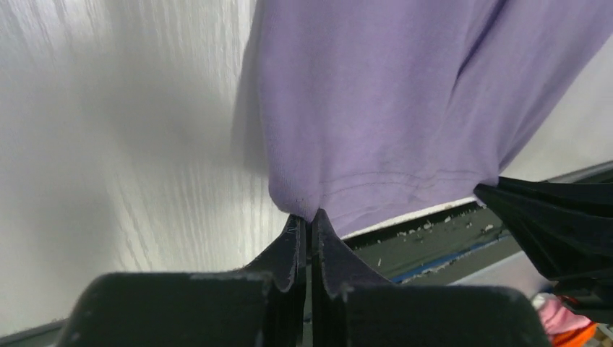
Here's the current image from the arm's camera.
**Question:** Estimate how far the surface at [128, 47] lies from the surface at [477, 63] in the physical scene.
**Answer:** About 6.5 inches.

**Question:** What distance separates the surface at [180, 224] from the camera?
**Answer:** It's 5.7 inches away.

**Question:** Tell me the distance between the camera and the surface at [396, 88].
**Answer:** I'd estimate 6.1 inches.

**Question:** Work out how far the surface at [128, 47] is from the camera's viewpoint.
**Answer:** Maybe 3.8 inches.

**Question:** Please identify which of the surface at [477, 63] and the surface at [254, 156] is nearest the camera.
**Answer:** The closer one is the surface at [254, 156].

